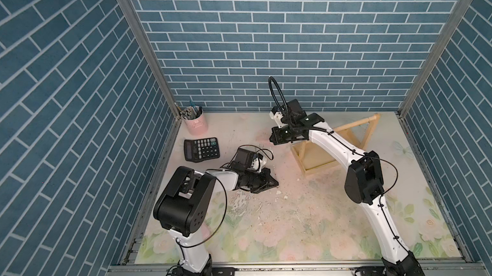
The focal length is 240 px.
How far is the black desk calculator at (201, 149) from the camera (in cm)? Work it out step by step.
Physical size ≈ 14.7 cm
Endpoints: (184, 151), (218, 147)
Size in the image = √((218 - 184)² + (151 - 147)²) = 34 px
Depth = focal length × physical size / size in the image = 240 × 14.7 / 34 = 103.8 cm
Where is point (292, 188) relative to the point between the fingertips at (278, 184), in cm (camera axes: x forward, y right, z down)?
2.1, 5.9, 2.0
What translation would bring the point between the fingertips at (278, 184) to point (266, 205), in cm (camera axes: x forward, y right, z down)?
-2.6, -4.7, 7.9
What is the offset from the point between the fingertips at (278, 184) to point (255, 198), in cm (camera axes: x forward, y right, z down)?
-0.9, -9.1, 5.6
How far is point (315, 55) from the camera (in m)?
1.016
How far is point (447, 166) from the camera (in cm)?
94.3
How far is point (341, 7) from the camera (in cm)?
86.3
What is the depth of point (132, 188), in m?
0.903
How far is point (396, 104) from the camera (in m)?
1.245
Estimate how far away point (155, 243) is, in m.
0.831
